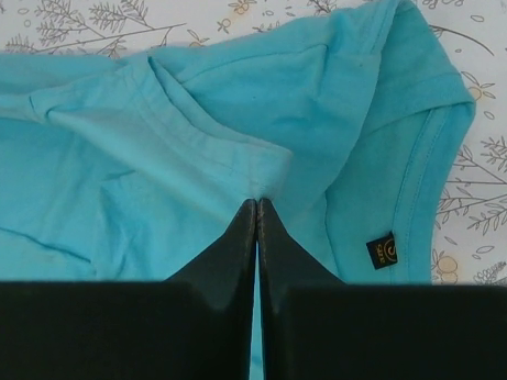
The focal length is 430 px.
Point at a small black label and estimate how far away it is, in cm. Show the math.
Pixel: (382, 250)
Endpoints: (379, 238), (389, 265)
Size in the image = √((389 - 379)² + (265 - 238)²) = 29 px
Actual size ≈ 1.6 cm
Depth = focal length · actual size / size in the image = 430 · 1.6 / 29 = 23.7 cm
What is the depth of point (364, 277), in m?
0.254
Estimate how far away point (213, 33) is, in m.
0.291
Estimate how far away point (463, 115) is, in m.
0.235
